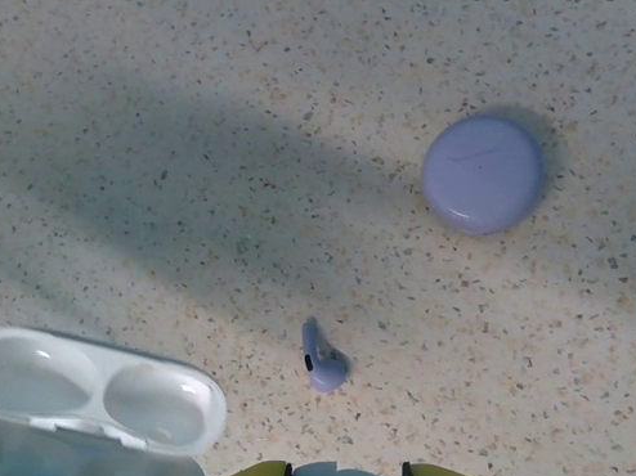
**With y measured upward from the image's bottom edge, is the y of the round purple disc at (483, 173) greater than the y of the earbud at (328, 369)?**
yes

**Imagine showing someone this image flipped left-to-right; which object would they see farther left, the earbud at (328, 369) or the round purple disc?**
the round purple disc

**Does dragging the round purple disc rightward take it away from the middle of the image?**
yes

